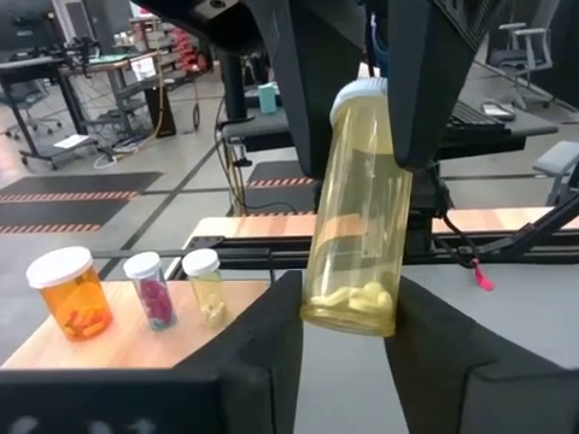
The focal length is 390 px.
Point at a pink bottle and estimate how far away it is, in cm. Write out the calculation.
Position in the image: (147, 289)
Edge pixels: (139, 297), (166, 284)
Size in pixels = sqrt((166 - 139)^2 + (297 - 284)^2) = 30 px
Real size ≈ 2.2 cm
Depth = focal length * real size / size in pixels = 390 * 2.2 / 30 = 28.6 cm
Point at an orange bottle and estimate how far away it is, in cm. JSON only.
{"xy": [71, 293], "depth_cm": 29.8}
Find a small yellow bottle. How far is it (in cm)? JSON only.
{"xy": [204, 283], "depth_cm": 29.8}
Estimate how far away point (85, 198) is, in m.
3.06
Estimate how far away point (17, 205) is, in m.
3.07
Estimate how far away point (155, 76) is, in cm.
403.5
